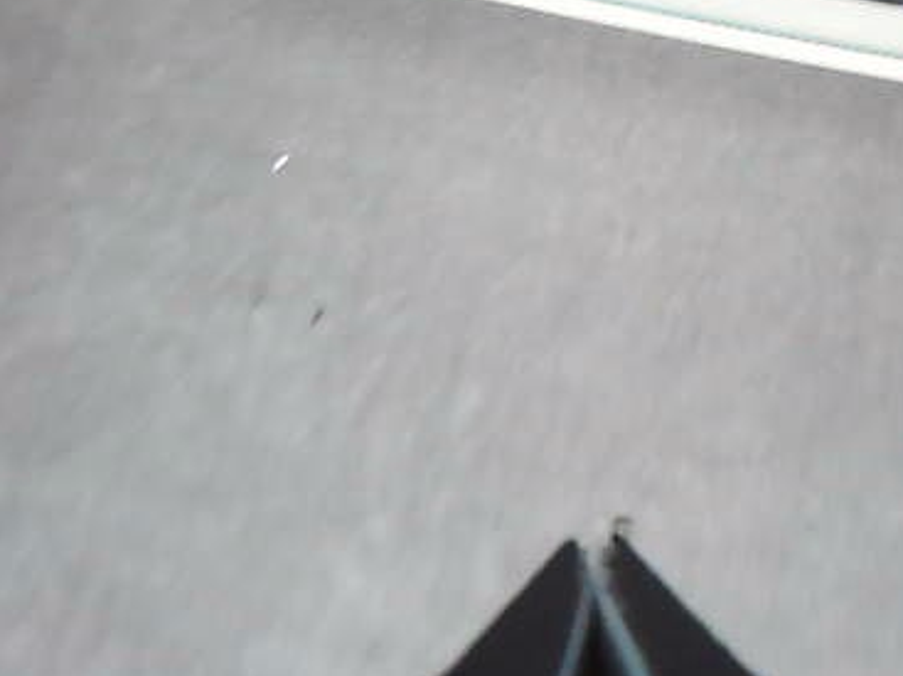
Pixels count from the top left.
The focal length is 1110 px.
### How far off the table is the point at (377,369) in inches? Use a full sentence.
The point at (377,369) is 0.0 in above the table.

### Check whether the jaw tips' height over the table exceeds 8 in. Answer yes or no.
yes

